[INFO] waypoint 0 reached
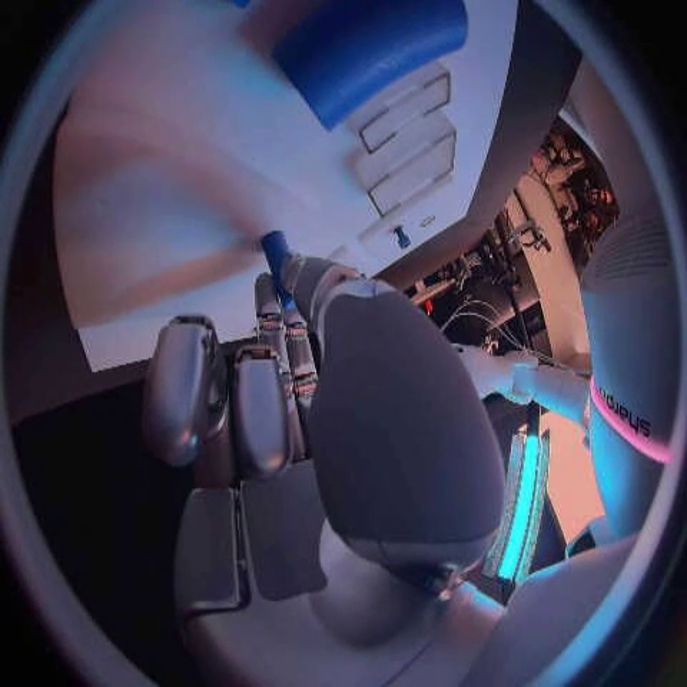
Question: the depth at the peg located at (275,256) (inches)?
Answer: Roughly 5 inches.

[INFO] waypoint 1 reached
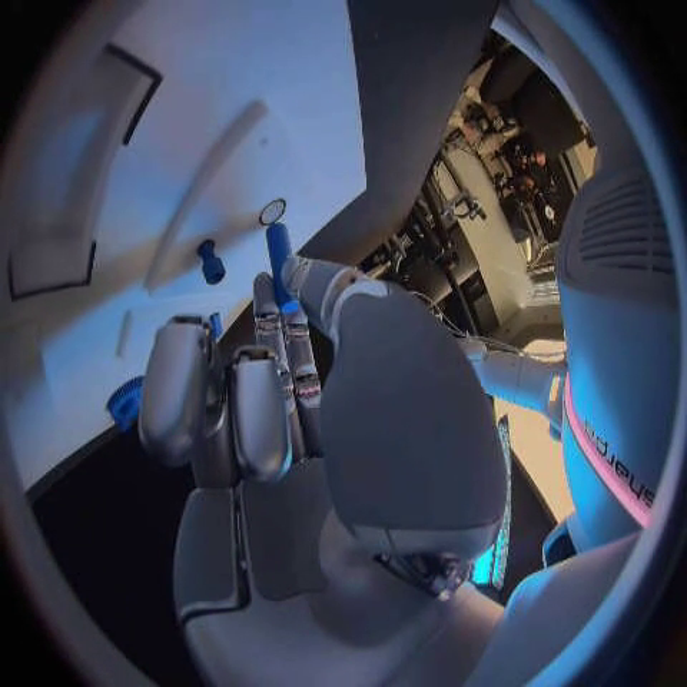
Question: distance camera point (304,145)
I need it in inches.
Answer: Roughly 4 inches.

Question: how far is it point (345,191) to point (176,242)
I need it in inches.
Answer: Roughly 6 inches.

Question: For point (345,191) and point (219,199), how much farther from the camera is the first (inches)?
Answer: Roughly 4 inches.

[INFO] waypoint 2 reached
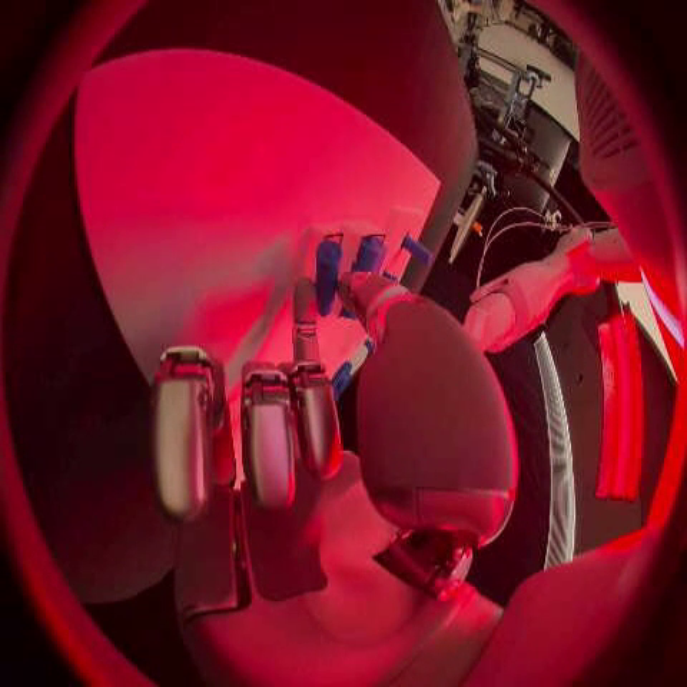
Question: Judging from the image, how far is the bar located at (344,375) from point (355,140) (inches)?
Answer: Roughly 12 inches.

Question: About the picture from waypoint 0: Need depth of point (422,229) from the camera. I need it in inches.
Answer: Roughly 9 inches.

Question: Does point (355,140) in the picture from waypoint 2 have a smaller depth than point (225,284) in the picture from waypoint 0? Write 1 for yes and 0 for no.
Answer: 1

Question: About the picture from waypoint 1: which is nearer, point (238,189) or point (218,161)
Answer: Point (218,161).

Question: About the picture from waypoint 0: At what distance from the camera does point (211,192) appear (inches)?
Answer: Roughly 3 inches.

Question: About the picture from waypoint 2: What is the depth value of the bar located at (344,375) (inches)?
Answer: Roughly 14 inches.

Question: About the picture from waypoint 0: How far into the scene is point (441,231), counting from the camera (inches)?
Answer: Roughly 11 inches.

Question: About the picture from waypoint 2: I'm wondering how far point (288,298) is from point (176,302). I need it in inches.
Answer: Roughly 3 inches.

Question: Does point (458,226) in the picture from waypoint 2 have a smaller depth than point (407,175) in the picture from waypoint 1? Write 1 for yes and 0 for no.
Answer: 0

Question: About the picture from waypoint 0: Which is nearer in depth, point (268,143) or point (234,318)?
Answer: Point (268,143).

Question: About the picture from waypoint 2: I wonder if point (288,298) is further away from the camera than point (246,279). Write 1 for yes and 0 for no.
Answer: 1

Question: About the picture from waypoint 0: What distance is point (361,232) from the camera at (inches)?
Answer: Roughly 7 inches.

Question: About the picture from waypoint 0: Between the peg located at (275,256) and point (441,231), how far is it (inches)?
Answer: Roughly 12 inches.

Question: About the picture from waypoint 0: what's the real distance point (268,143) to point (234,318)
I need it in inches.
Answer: Roughly 7 inches.

